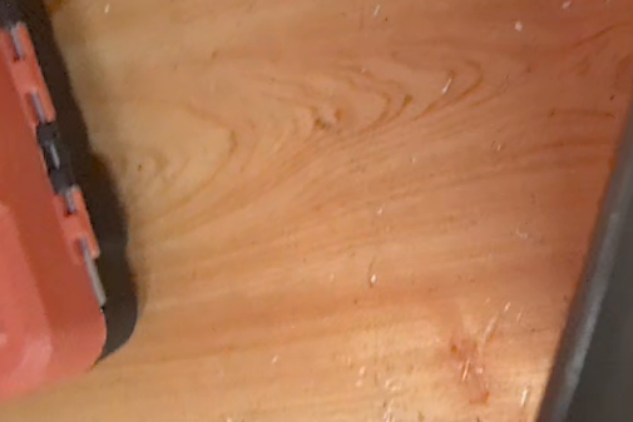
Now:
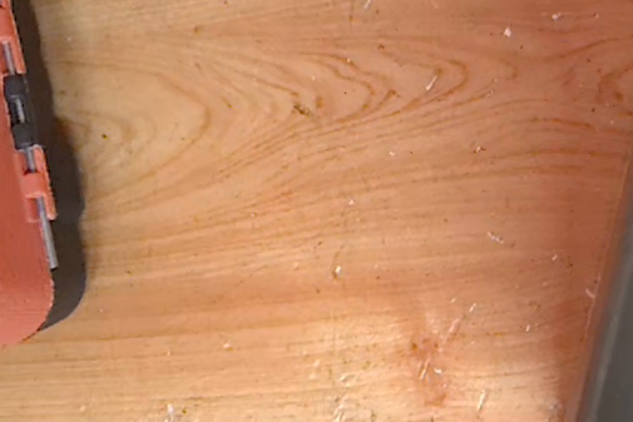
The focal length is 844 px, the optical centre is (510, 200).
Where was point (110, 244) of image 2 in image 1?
[157, 270]
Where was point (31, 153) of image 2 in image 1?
[70, 195]
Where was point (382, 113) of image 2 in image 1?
[401, 120]
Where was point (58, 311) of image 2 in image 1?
[113, 341]
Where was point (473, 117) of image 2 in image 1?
[491, 115]
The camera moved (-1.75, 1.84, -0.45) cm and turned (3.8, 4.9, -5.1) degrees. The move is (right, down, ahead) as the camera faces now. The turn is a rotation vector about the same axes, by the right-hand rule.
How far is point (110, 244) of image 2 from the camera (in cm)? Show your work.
Same point in image 1: (157, 270)
Lens distortion: small
Without the rotation = (157, 270) rotated by (-3.8, -4.9, 5.1) degrees = (58, 294)
Shift in x = 58 - 110 = -52 px
Pixels from centre = 58 - 510 = -452 px
Depth = (focal length * move right - pixels from centre * move ahead) / shift = (844 * (-1.75) - (-452) * (-0.45)) / (-52) = (-1477 - 203.4) / (-52) = -1680.4 / (-52) = 32.3 cm
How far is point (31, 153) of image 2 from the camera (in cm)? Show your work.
Same point in image 1: (70, 195)
Lens distortion: small
Without the rotation = (70, 195) rotated by (-3.8, -4.9, 5.1) degrees = (-27, 208)
Shift in x = -27 - 31 = -58 px
Pixels from centre = -27 - 510 = -537 px
Depth = (focal length * move right - pixels from centre * move ahead) / shift = (844 * (-1.75) - (-537) * (-0.45)) / (-58) = (-1477 - 241.65) / (-58) = -1718.65 / (-58) = 29.6 cm
